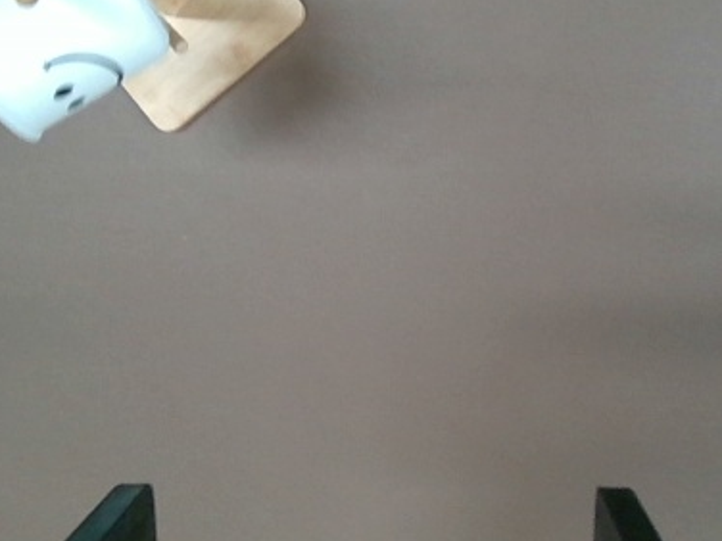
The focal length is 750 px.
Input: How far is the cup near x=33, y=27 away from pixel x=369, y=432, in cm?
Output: 44.1 cm
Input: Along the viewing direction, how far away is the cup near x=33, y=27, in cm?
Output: 34.2 cm
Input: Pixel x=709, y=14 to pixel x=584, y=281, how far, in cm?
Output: 23.7 cm
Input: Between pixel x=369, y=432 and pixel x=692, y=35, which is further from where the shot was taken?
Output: pixel x=369, y=432
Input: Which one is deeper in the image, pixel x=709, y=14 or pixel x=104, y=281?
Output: pixel x=104, y=281
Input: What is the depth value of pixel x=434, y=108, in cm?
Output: 61.0 cm
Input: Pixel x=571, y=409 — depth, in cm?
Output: 63.7 cm
